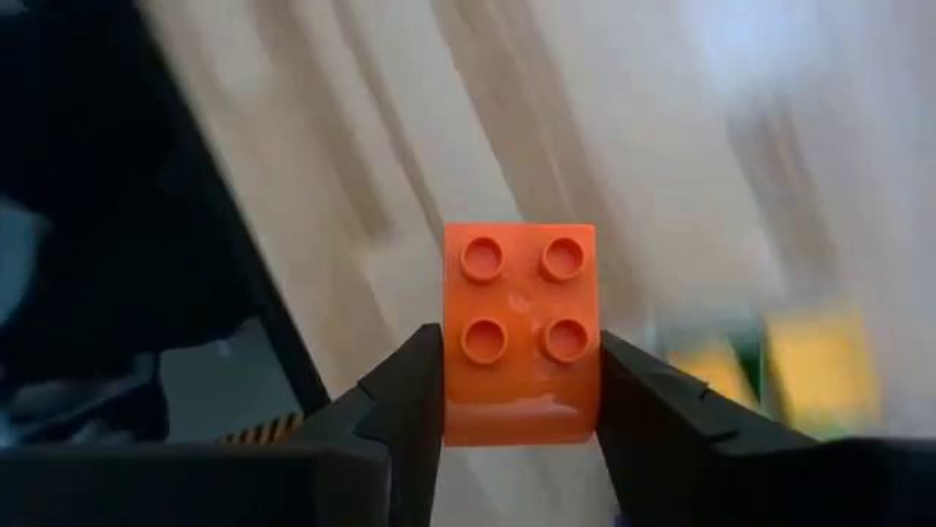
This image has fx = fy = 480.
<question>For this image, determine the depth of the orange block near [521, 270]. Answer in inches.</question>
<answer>3.9 inches.</answer>
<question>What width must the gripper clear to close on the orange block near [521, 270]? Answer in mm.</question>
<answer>31 millimeters.</answer>
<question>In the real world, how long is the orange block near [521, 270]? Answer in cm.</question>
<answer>4.4 centimeters.</answer>
